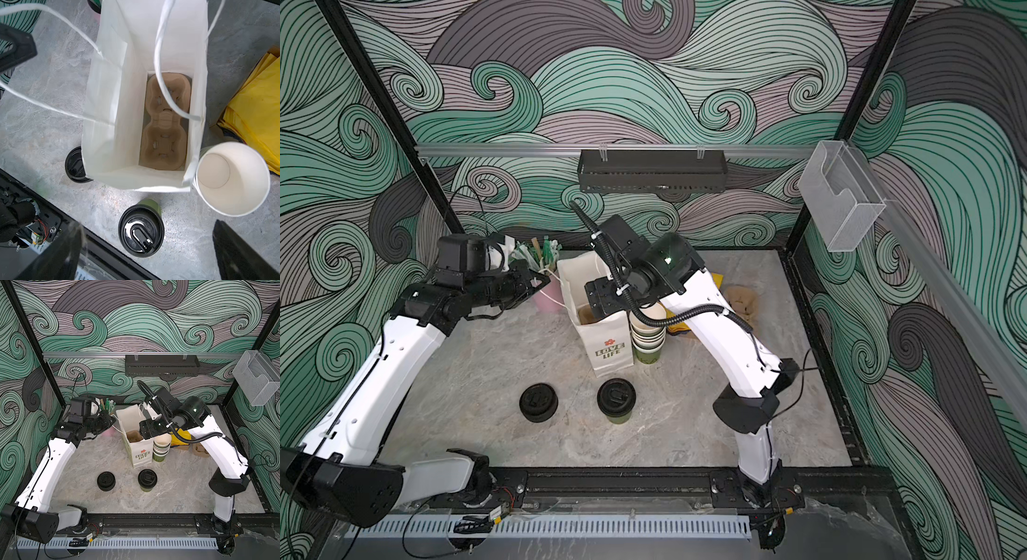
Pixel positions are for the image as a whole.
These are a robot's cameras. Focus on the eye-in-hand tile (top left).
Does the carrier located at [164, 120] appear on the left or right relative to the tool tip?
right
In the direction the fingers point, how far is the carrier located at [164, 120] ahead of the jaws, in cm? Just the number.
29.4
